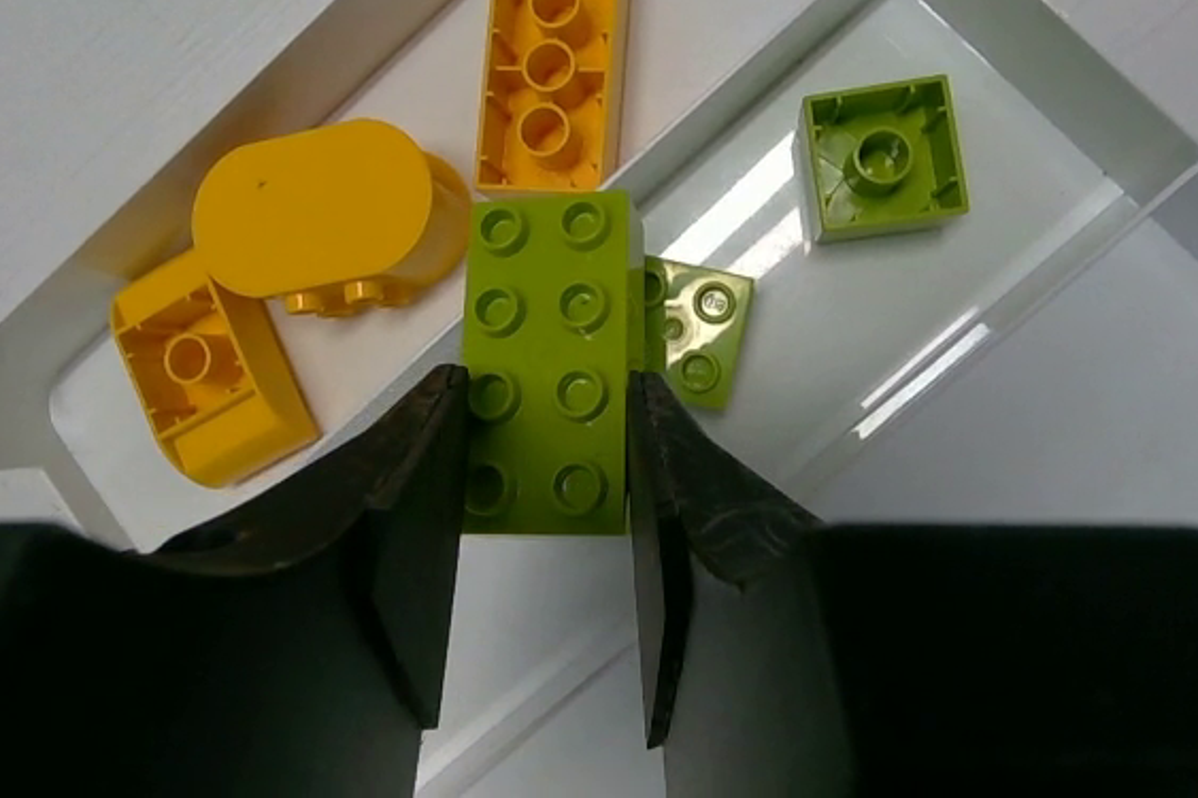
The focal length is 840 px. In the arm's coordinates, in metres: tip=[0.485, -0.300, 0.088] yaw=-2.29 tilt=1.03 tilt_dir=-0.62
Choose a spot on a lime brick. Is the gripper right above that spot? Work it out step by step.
Lime brick: pixel (547, 307)
Going straight down, the gripper lands at: (549, 389)
Error right in the image ≈ 0.000 m
Error up in the image ≈ 0.015 m
Image right, in the arm's axes = (cos(yaw), sin(yaw)) = (cos(-2.29), sin(-2.29)) = (-0.659, -0.752)
Image up, in the arm's axes = (-sin(yaw), cos(yaw)) = (0.752, -0.659)
Move = error right × image right + error up × image up = 0.000 × (-0.659, -0.752) + 0.015 × (0.752, -0.659) = (0.011, -0.010) m
New position = tip + move = (0.485, -0.300) + (0.011, -0.010) = (0.496, -0.310) m
Length of the move = √(0.011² + (-0.010)²) = 0.015 m
Lined up (within 0.02 m)? 0.015 < 0.02, so yes
